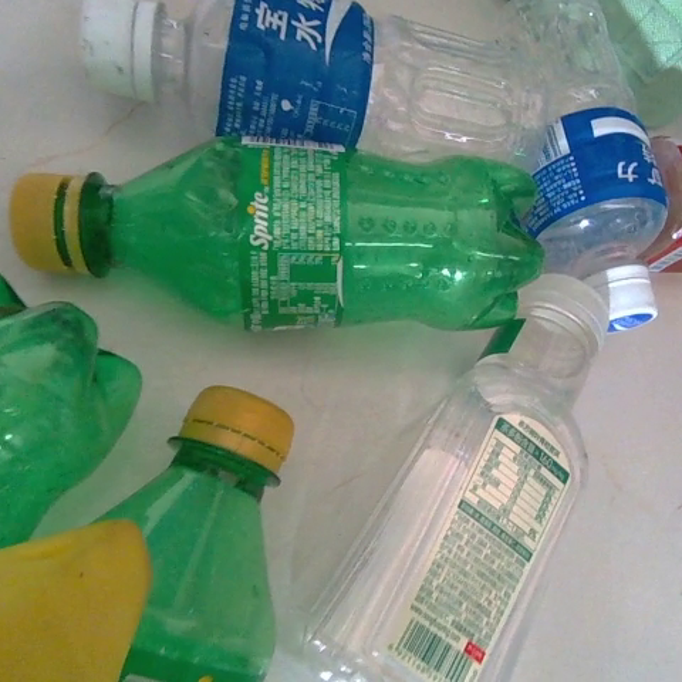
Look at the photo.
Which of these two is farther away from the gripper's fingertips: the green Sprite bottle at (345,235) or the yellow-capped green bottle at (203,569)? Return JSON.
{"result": "green Sprite bottle"}
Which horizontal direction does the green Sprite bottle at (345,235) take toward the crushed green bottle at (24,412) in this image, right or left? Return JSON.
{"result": "left"}
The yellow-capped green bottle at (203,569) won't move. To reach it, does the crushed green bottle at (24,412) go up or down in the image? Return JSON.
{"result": "down"}
